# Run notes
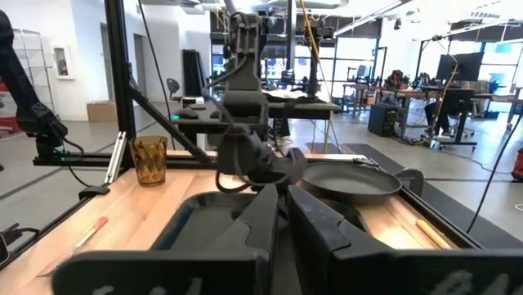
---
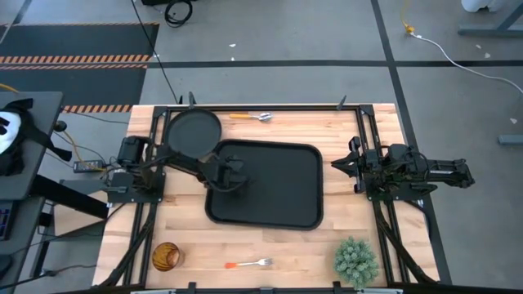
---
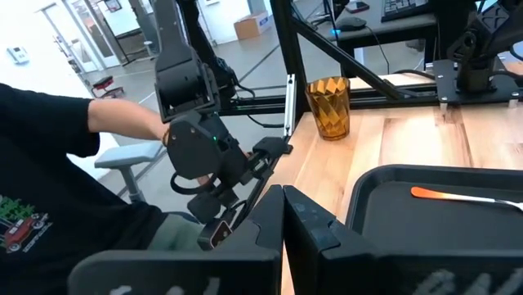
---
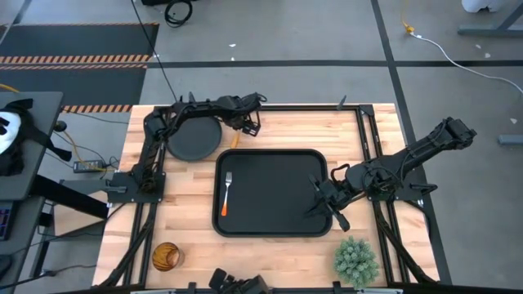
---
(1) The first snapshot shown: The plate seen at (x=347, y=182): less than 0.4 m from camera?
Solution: no
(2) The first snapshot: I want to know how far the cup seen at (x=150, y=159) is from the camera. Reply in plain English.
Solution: The depth is 0.65 m.
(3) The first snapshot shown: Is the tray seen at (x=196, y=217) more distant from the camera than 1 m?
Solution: no
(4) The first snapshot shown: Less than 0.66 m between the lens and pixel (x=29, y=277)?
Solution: yes
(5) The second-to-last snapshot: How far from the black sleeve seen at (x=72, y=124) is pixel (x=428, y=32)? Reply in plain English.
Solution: It comes to 1.03 m.
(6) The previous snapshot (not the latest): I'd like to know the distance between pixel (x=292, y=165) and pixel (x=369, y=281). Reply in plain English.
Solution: Straight line: 0.51 m.
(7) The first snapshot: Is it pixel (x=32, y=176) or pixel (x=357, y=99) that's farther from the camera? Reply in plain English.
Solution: The farther one is pixel (x=357, y=99).
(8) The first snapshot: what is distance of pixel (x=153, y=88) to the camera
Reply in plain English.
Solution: Roughly 5.23 m from the viewpoint.
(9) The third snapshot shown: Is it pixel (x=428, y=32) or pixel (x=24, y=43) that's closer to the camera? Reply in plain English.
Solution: Closer: pixel (x=428, y=32)
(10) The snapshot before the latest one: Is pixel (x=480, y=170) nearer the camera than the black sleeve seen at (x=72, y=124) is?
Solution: yes
